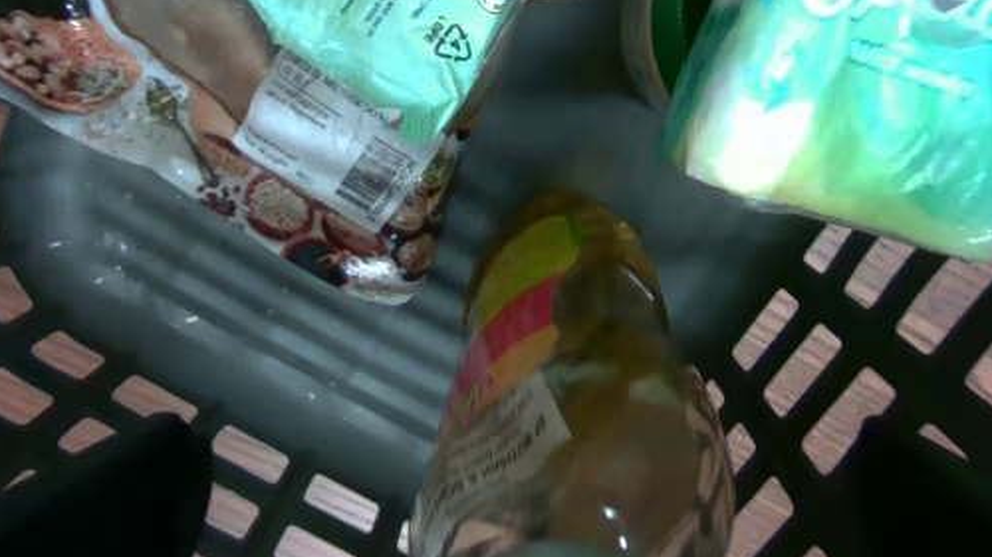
Operator: How far are the fingers' ends from the basket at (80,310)?
[A] 10 cm
[B] 20 cm
Robot: [B] 20 cm
Operator: Identify whether the yellow bottle is left or right of the gripper in the image.
[A] right
[B] left
Robot: [A] right
